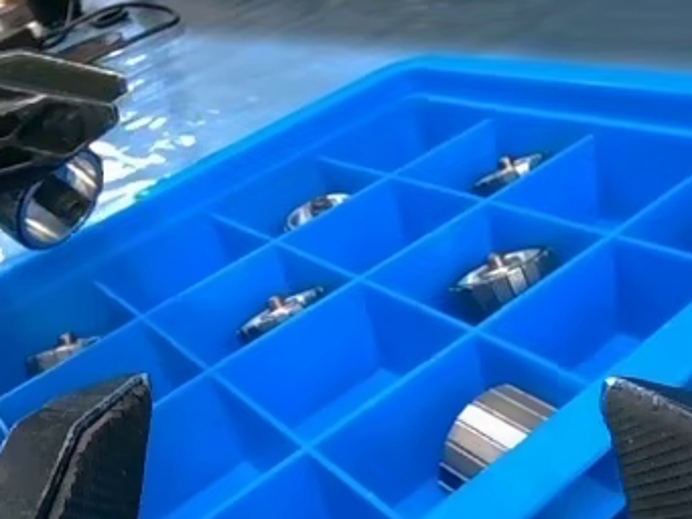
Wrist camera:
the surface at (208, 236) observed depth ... 0.321 meters
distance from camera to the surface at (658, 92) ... 0.275 meters
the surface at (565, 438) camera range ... 0.146 meters
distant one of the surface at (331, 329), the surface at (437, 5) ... the surface at (437, 5)
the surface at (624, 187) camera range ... 0.285 meters
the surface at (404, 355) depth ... 0.243 meters
